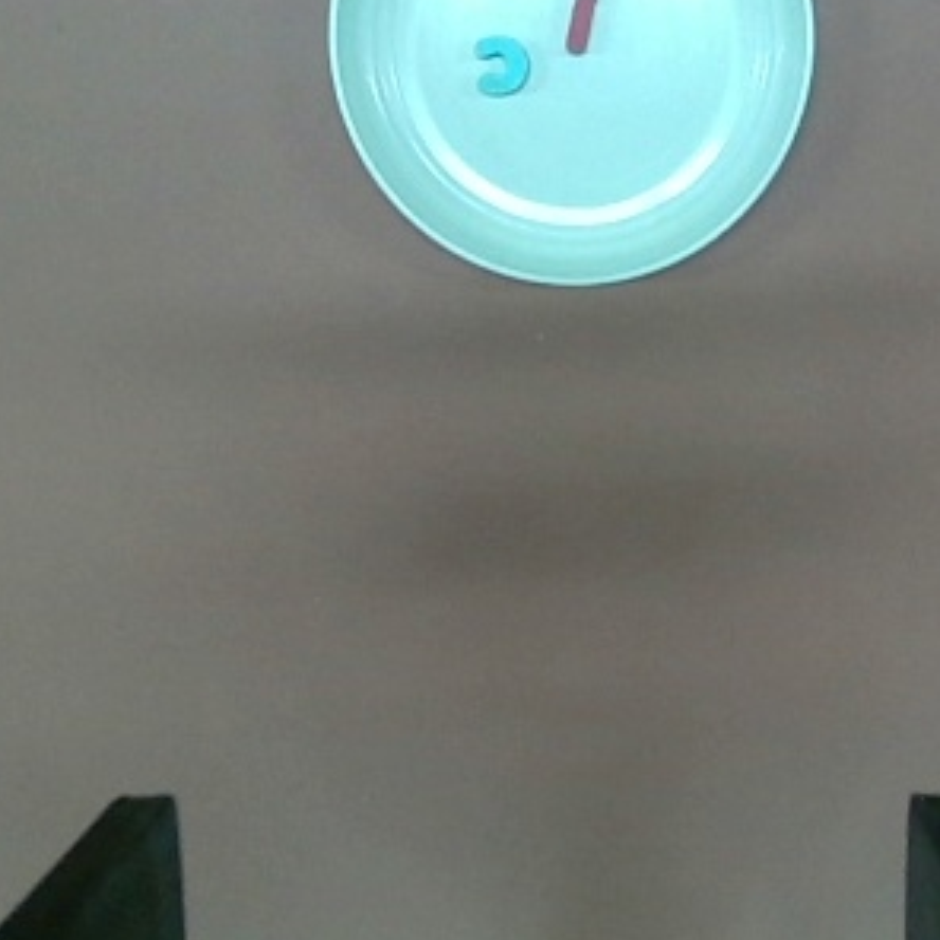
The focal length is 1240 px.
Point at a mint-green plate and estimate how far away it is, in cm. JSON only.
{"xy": [592, 176], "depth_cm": 53.2}
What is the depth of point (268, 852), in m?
0.619
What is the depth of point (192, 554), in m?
0.578
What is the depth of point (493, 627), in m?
0.590
